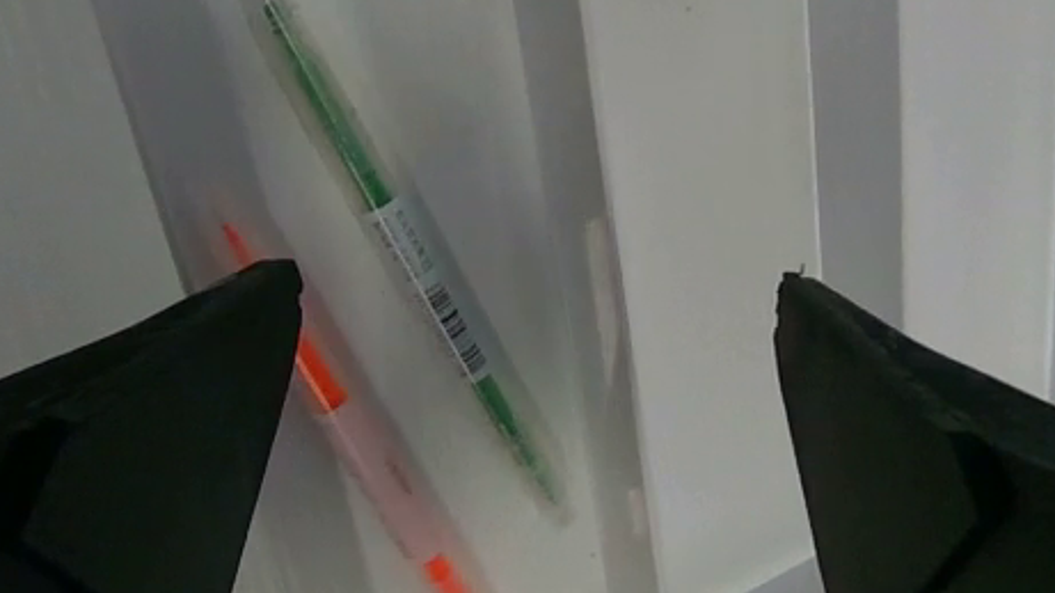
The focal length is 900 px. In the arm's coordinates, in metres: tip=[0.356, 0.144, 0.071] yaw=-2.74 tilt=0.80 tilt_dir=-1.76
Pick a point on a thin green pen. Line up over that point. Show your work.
Thin green pen: at (397, 239)
Where the gripper would land: (420, 214)
Offset right in the picture ≈ -0.005 m
Offset up in the picture ≈ -0.005 m
Picture right, in the arm's axes = (cos(yaw), sin(yaw)) = (cos(-2.74), sin(-2.74)) = (-0.920, -0.391)
Picture up, in the arm's axes = (-sin(yaw), cos(yaw)) = (0.391, -0.920)
Move = offset right × picture right + offset up × picture up = -0.005 × (-0.920, -0.391) + (-0.005) × (0.391, -0.920) = (0.003, 0.007) m
New position = tip + move = (0.356, 0.144) + (0.003, 0.007) = (0.359, 0.151) m
Distance to move = √(0.003² + 0.007²) = 0.008 m
Lined up to begin with (within 0.02 m)? 0.008 < 0.02, so yes
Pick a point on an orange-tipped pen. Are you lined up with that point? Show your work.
Orange-tipped pen: at (374, 468)
Where the gripper would land: (420, 214)
Offset right in the picture ≈ -0.012 m
Offset up in the picture ≈ -0.059 m
Picture right, in the arm's axes = (cos(yaw), sin(yaw)) = (cos(-2.74), sin(-2.74)) = (-0.920, -0.391)
Picture up, in the arm's axes = (-sin(yaw), cos(yaw)) = (0.391, -0.920)
Move = offset right × picture right + offset up × picture up = -0.012 × (-0.920, -0.391) + (-0.059) × (0.391, -0.920) = (-0.012, 0.059) m
New position = tip + move = (0.356, 0.144) + (-0.012, 0.059) = (0.344, 0.203) m
Distance to move = √((-0.012)² + 0.059²) = 0.060 m
Lined up (within 0.02 m)? 0.060 ≥ 0.02, so no
